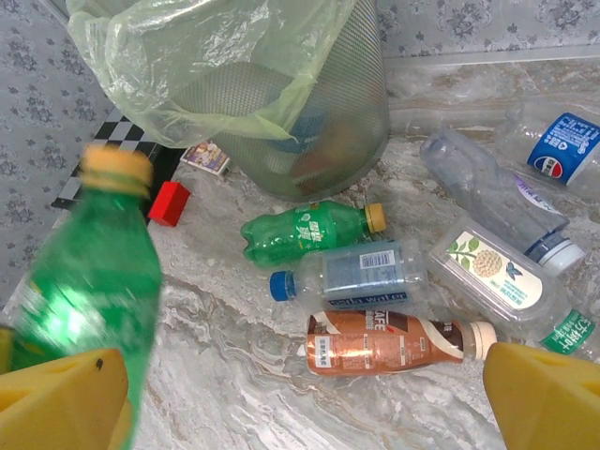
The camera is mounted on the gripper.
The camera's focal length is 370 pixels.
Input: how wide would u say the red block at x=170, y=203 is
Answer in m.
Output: 0.039 metres
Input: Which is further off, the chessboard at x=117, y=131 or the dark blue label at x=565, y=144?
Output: the chessboard
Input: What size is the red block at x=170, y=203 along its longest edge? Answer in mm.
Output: 65 millimetres
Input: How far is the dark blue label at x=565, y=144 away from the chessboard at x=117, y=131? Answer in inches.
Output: 25.2 inches
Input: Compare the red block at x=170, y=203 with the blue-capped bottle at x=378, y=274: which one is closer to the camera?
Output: the blue-capped bottle
